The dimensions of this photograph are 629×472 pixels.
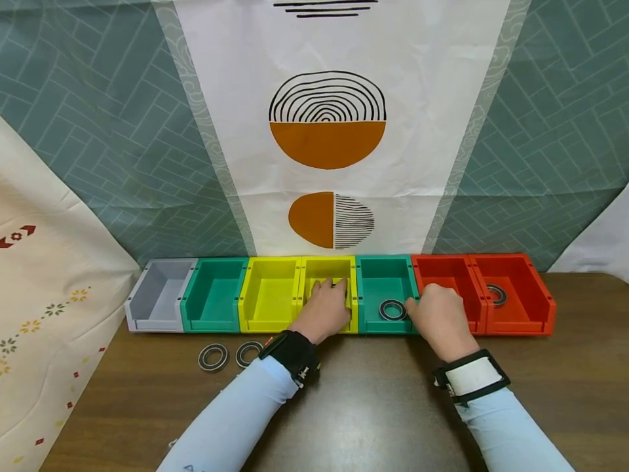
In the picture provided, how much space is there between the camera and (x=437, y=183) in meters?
0.468

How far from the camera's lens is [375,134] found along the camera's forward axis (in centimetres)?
41.3

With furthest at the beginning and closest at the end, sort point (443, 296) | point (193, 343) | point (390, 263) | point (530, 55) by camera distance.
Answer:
1. point (390, 263)
2. point (193, 343)
3. point (443, 296)
4. point (530, 55)

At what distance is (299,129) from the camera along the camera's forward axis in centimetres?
41.4

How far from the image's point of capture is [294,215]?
0.549 metres

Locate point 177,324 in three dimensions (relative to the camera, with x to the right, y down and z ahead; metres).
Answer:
(-0.249, 0.178, 0.561)

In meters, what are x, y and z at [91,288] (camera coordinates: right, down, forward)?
(-0.405, 0.107, 0.565)

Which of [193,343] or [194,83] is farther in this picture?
[193,343]

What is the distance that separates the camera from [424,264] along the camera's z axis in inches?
23.68

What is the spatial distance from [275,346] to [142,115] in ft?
1.222

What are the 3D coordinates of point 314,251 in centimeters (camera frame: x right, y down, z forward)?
(0.1, 3.3, 60.8)

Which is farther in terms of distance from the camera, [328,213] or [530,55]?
[328,213]

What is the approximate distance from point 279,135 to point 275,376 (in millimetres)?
357

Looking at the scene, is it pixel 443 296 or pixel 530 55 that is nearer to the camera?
pixel 530 55

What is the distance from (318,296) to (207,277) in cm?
26.2

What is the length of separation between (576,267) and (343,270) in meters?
0.452

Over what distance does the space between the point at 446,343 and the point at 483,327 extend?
15.6 cm

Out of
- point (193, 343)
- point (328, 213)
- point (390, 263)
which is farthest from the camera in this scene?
point (390, 263)

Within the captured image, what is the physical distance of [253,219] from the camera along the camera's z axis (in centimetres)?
56.0

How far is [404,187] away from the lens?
475 mm

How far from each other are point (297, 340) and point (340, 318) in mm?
93

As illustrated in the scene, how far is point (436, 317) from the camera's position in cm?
43.2

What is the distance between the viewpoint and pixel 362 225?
544mm
